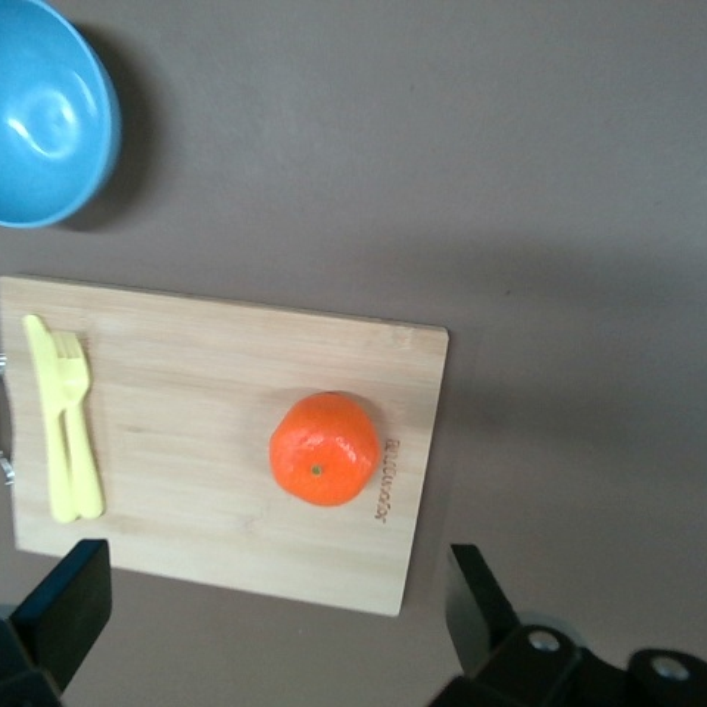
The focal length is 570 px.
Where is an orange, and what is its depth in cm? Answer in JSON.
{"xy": [326, 442], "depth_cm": 36.2}
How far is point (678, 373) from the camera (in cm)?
38.8
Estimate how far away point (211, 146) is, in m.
0.383
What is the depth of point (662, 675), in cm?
9.4
